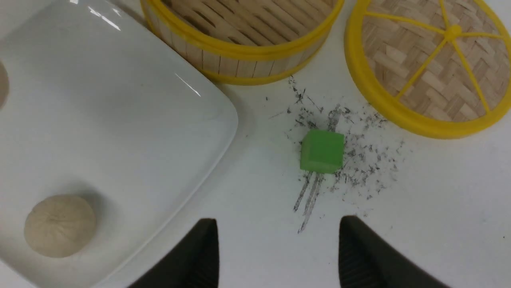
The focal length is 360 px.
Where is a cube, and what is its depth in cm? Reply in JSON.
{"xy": [323, 142], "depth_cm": 35.9}
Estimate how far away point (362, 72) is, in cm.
41.5
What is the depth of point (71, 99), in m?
0.364
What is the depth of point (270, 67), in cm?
37.8
